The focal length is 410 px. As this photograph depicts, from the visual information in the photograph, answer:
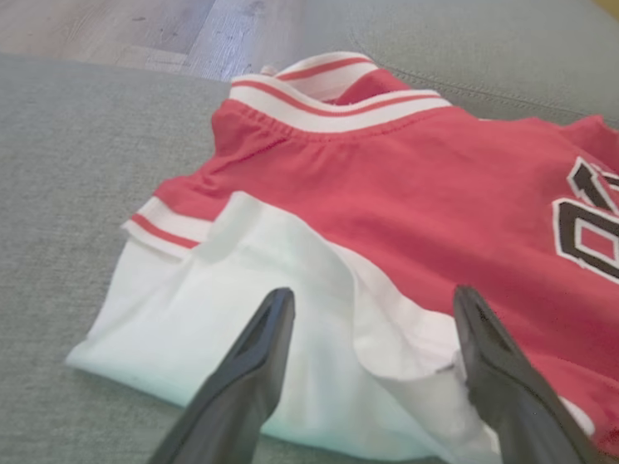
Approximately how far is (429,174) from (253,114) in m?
0.07

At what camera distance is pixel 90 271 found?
5.50 inches

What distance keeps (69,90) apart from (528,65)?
1.434 feet

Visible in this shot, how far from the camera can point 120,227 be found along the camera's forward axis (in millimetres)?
154

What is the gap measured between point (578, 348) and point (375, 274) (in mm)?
74

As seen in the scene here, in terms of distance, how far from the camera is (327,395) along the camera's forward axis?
105mm

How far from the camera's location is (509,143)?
0.15 metres

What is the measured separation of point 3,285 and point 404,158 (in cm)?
14.0

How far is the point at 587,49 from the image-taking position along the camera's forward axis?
48.8cm

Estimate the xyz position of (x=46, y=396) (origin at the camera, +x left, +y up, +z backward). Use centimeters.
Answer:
(6.8, -4.3, -11.1)

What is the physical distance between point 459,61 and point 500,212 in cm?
34.4

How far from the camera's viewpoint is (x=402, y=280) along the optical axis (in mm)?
135

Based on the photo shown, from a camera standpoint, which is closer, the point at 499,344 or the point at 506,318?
the point at 499,344

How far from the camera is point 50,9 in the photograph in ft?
3.59

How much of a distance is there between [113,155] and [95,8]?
1176 mm

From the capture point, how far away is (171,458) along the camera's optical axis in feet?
0.20

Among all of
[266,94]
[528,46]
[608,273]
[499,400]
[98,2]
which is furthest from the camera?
[98,2]

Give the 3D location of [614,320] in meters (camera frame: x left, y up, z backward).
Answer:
(-0.102, -0.029, -0.121)

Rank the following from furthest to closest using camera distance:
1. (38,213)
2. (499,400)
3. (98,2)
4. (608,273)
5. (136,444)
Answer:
(98,2) > (38,213) > (608,273) > (136,444) > (499,400)

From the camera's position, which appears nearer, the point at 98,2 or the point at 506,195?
the point at 506,195

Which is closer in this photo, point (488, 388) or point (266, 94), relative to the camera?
point (488, 388)

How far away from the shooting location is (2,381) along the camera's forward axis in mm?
112

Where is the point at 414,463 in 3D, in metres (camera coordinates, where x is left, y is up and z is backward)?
(-0.029, -0.065, -0.105)
